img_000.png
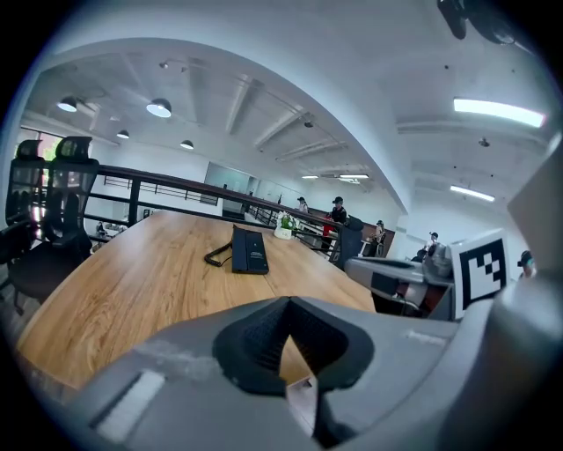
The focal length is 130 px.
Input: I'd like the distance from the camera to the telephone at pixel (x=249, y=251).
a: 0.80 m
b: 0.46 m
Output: b
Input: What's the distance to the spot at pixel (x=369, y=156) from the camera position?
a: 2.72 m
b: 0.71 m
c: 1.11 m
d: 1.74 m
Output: d
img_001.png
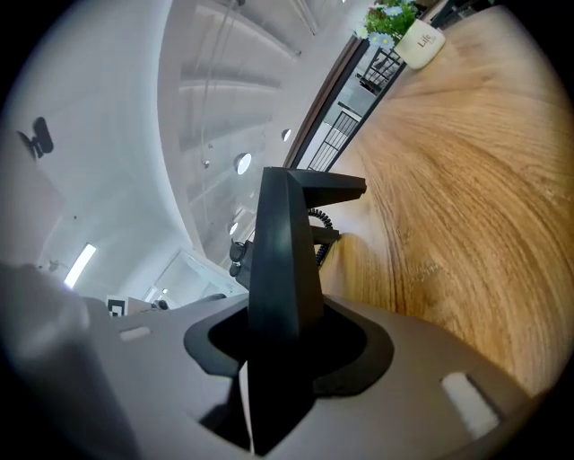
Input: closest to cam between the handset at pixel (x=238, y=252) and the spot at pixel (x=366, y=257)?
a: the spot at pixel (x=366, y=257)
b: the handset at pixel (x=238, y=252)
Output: a
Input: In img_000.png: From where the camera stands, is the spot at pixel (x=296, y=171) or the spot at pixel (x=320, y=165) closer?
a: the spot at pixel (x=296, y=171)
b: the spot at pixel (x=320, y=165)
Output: b
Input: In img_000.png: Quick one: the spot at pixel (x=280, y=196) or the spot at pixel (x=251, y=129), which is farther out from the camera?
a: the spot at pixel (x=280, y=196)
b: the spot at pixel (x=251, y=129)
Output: a
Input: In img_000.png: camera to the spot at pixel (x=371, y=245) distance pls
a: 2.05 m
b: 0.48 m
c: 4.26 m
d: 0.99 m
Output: c
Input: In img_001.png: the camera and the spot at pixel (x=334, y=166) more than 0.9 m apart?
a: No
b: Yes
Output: a
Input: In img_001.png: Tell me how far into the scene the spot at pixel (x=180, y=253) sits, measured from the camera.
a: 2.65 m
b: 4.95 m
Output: a
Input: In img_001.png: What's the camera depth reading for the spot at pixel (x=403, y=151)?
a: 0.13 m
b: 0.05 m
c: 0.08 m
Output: a
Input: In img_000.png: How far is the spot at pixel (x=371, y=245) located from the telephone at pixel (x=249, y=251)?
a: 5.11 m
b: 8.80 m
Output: a
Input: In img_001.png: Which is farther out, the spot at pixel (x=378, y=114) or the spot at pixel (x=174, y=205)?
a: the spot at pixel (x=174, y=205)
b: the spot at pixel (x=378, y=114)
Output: a
